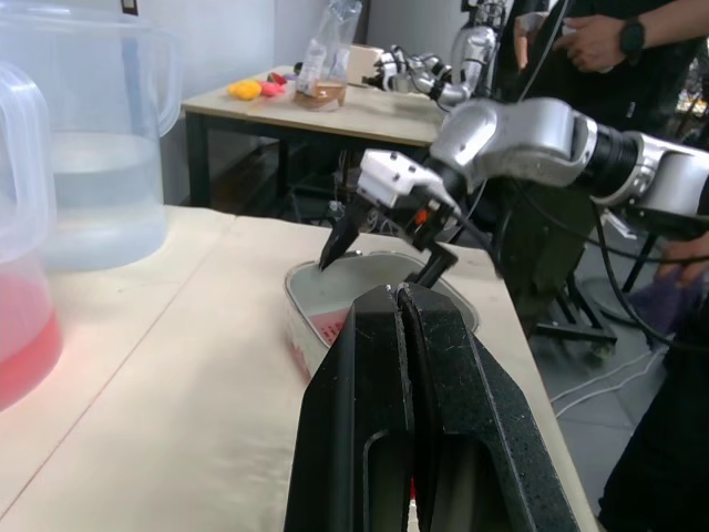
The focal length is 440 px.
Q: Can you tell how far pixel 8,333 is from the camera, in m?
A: about 0.322 m
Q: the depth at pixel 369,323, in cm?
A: about 7.4 cm
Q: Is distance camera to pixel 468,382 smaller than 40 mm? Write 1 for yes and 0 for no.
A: 0
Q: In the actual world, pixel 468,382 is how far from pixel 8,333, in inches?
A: about 15.0 in
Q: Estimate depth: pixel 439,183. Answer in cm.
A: about 35.4 cm
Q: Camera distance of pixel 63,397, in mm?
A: about 354 mm
